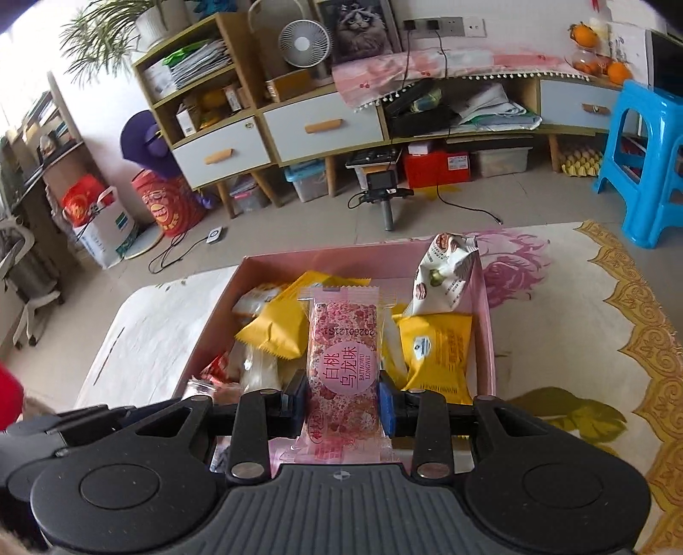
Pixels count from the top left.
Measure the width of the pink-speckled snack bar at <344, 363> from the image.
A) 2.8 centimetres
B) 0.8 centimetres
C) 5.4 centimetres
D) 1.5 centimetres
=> A
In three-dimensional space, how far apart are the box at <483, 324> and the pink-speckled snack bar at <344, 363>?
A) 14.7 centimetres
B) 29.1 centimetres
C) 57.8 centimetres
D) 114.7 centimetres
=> A
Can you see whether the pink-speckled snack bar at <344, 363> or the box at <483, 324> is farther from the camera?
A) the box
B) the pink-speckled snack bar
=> A
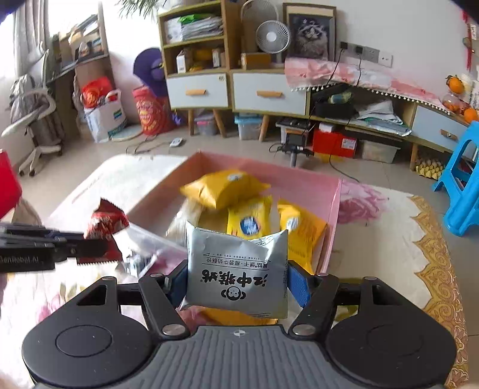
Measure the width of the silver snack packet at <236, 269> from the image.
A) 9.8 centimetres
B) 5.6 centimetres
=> B
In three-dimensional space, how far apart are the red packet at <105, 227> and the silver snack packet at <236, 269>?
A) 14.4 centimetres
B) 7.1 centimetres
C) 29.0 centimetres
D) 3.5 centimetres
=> A
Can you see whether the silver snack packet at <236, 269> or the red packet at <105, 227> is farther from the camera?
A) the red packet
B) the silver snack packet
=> A
